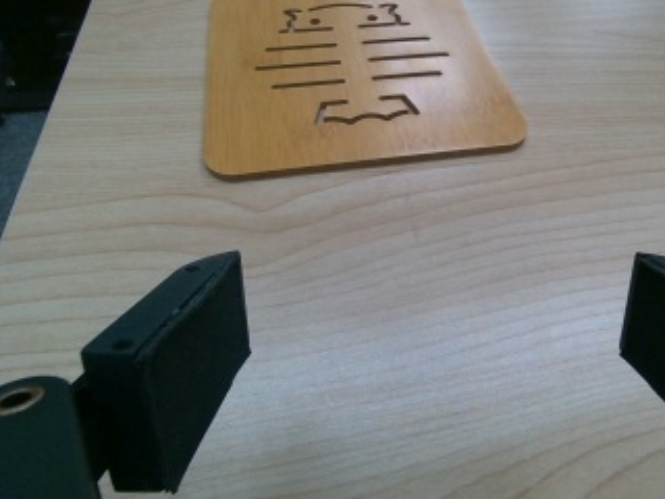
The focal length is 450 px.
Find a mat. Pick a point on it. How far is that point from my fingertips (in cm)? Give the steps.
Where the fingertips would meet: at (433, 279), depth ≈ 11.4 cm
Mat: at (358, 86), depth ≈ 21.2 cm
Forward = object depth - fingertip depth = 21.2 - 11.4 = 9.8 cm
Right of the fingertips ≈ -2.7 cm
Down from the fingertips ≈ -8.4 cm
Straight-line distance = √(forward² + right² + down²) = √(9.8² + (-2.7)² + (-8.4)²) = 13.2 cm
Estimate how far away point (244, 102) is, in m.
0.203
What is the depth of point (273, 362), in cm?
14.2
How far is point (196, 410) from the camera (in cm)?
7.5
